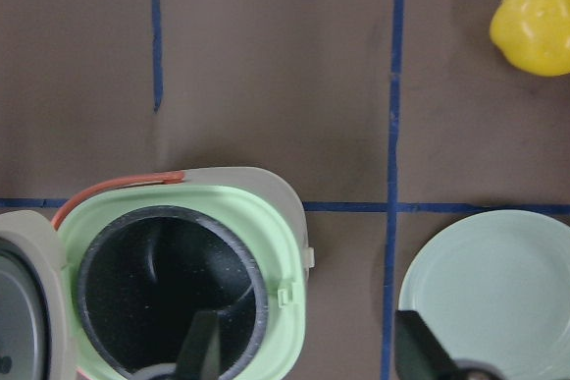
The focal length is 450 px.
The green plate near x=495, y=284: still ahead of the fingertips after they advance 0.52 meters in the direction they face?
no
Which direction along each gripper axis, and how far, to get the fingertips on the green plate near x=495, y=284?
214 millimeters right / 86 millimeters down / 292 millimeters forward
